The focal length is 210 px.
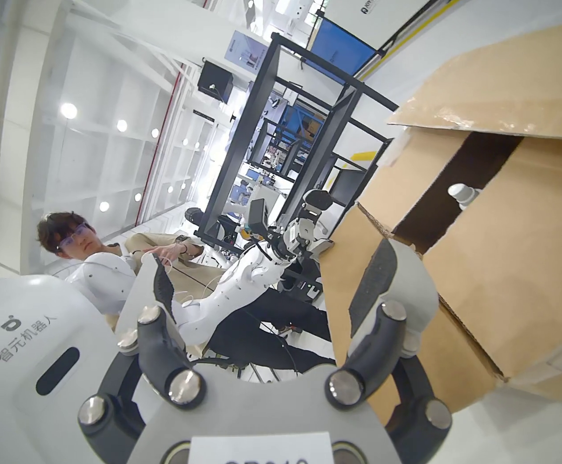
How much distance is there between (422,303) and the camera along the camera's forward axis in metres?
0.077

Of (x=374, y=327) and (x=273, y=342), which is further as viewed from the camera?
(x=273, y=342)

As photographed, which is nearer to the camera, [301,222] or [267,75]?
[301,222]

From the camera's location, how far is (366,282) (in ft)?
0.303

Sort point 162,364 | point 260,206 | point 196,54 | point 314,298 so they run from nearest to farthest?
point 162,364
point 260,206
point 314,298
point 196,54

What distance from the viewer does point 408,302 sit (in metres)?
0.077

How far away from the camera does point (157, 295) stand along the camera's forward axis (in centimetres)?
8.7

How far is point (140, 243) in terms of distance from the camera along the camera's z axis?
0.972 m

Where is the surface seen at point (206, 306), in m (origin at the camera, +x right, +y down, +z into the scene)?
(-0.226, 0.224, 0.625)

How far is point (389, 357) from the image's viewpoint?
0.065m

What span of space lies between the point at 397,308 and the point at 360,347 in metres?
0.018

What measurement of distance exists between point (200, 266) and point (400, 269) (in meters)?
1.065

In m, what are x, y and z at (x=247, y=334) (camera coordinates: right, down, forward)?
(-0.157, 0.452, 0.931)

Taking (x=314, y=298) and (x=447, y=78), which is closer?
(x=447, y=78)

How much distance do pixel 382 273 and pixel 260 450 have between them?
6.8cm

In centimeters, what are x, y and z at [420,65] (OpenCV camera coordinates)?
(128.5, -153.6, 190.6)

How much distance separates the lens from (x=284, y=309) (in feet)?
3.529

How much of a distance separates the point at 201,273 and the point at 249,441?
40.77 inches

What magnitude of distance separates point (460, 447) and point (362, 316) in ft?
1.010

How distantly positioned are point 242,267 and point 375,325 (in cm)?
51.1

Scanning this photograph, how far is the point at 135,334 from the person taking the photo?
0.074 metres

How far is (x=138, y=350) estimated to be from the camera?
6.8 cm

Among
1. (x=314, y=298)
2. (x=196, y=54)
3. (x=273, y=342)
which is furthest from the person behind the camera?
(x=196, y=54)
